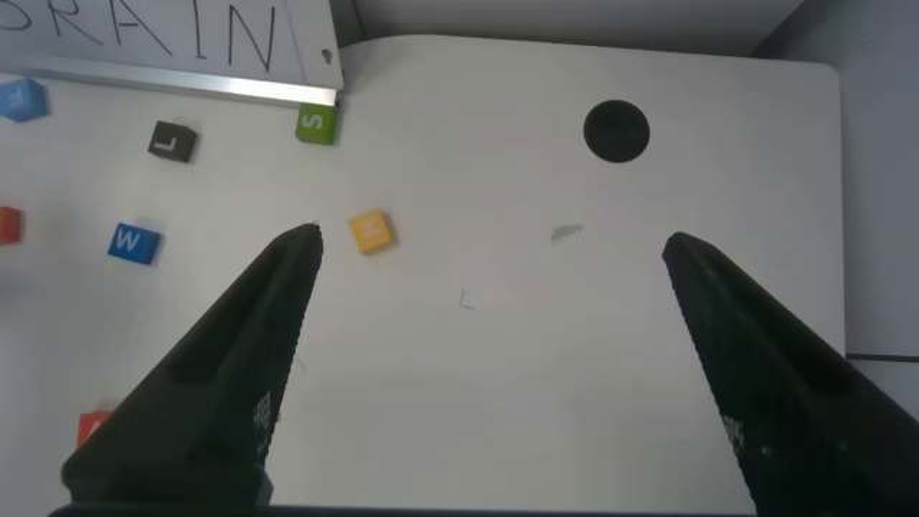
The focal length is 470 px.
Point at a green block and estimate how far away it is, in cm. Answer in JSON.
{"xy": [318, 121], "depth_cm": 40.5}
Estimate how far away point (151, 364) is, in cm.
39.5
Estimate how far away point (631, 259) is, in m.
0.402
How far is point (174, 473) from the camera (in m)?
0.068
